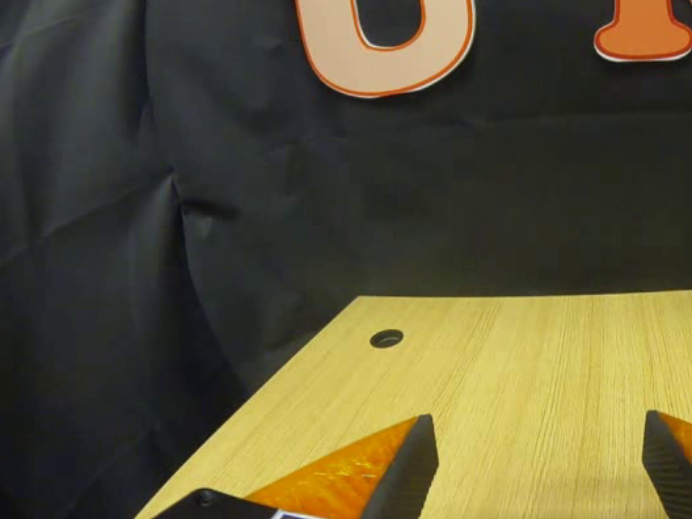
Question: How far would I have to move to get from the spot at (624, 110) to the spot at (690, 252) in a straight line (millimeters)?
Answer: 247 millimeters

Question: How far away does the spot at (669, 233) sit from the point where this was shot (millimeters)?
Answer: 419 millimeters

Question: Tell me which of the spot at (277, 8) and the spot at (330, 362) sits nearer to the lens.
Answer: the spot at (277, 8)

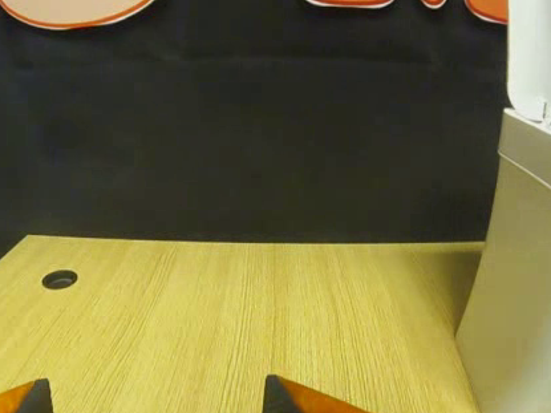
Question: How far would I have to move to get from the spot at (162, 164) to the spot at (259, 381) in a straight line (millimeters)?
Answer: 333 millimeters

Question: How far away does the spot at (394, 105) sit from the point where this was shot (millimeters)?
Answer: 512 millimeters

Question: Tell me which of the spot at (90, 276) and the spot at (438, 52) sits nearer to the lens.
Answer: the spot at (438, 52)

